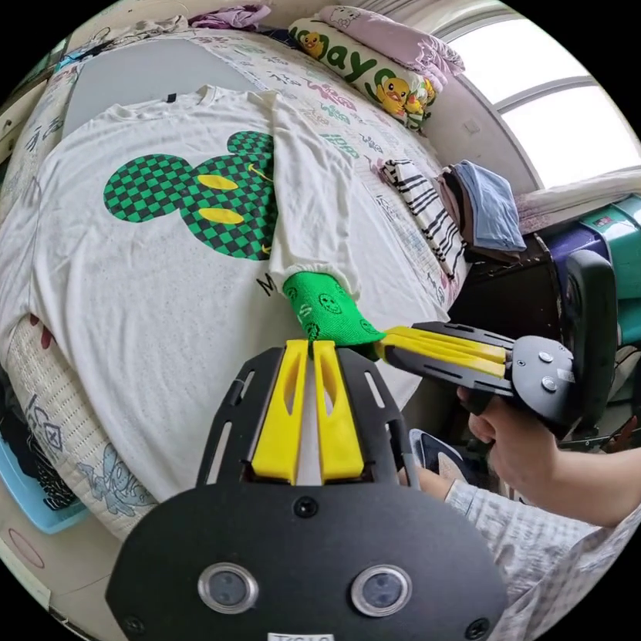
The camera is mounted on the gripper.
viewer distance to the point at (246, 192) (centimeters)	25.4
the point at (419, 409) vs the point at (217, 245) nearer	point at (217, 245)
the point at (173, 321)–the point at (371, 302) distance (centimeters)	27.1
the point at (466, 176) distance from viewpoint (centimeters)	65.3
